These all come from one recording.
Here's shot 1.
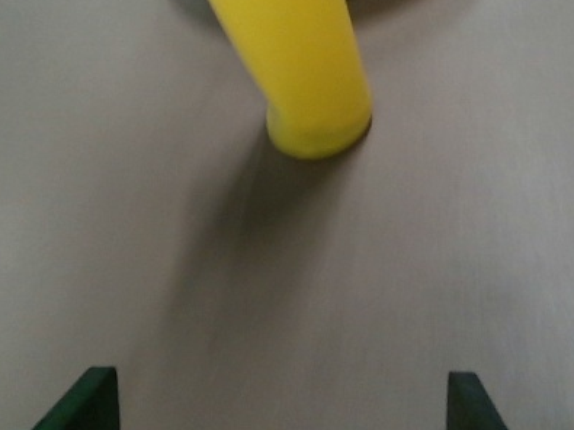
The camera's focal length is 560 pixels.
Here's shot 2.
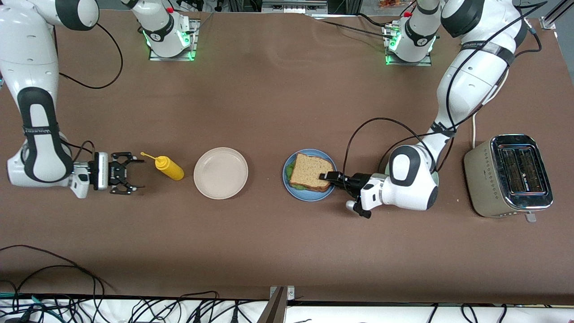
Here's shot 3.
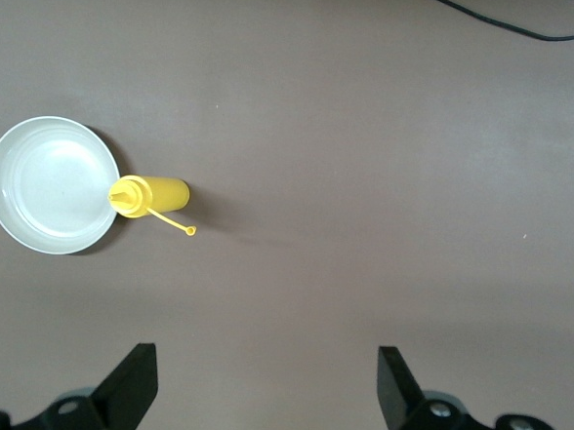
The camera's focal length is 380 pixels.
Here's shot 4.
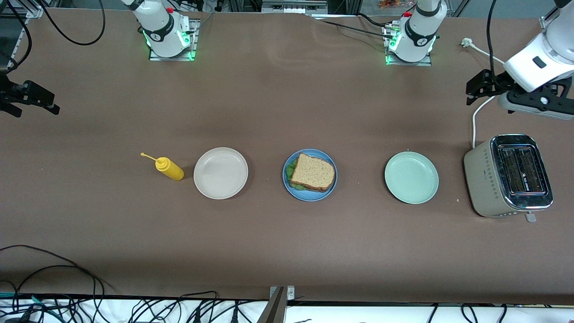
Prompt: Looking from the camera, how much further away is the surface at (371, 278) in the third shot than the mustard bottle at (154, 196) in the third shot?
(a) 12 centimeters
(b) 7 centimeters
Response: (a) 12 centimeters

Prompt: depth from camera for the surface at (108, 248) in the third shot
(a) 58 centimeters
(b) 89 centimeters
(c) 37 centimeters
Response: (a) 58 centimeters

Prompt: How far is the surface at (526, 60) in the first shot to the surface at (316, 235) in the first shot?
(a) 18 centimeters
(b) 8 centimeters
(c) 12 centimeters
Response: (c) 12 centimeters

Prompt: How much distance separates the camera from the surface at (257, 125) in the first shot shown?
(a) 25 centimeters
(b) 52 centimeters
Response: (a) 25 centimeters

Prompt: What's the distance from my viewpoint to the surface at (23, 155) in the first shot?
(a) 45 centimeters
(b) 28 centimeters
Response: (b) 28 centimeters

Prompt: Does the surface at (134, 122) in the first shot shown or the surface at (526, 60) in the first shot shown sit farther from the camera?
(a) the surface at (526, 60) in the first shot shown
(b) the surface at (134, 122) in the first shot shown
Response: (b) the surface at (134, 122) in the first shot shown

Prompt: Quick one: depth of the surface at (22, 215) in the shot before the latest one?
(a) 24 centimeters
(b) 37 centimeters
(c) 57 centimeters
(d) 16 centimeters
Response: (c) 57 centimeters

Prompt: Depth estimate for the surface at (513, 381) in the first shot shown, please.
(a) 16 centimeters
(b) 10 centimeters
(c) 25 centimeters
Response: (a) 16 centimeters

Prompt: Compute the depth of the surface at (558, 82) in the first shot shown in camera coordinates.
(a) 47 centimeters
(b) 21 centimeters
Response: (b) 21 centimeters

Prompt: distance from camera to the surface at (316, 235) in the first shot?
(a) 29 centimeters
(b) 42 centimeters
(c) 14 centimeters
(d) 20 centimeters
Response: (d) 20 centimeters

